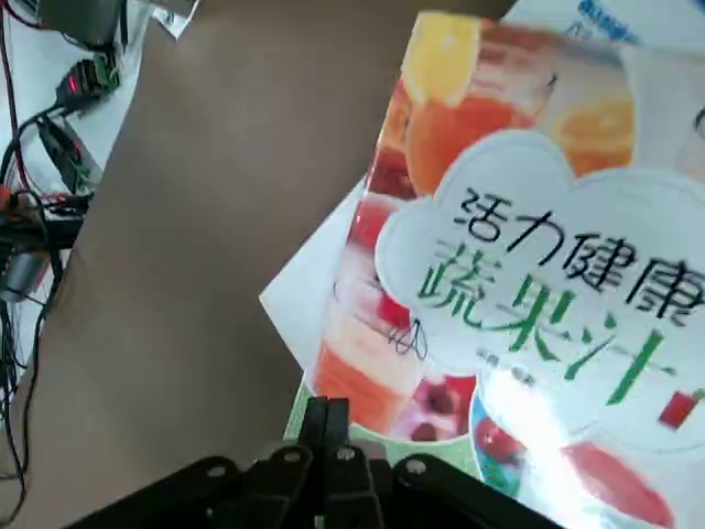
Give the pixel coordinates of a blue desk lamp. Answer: Blue desk lamp not found.
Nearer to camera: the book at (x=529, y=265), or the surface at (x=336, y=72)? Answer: The book at (x=529, y=265).
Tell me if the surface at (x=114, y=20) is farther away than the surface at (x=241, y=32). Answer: Yes.
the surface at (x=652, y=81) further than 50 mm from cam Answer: Yes.
